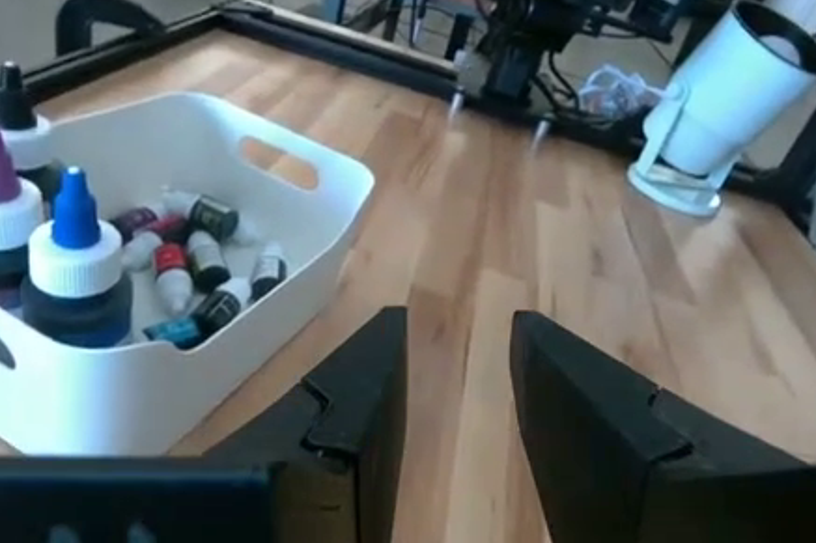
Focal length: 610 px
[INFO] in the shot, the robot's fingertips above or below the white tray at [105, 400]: above
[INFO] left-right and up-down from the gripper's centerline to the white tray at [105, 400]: left by 11.4 centimetres, down by 6.5 centimetres
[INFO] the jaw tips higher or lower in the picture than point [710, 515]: higher
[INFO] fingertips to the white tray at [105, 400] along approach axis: 7.3 centimetres
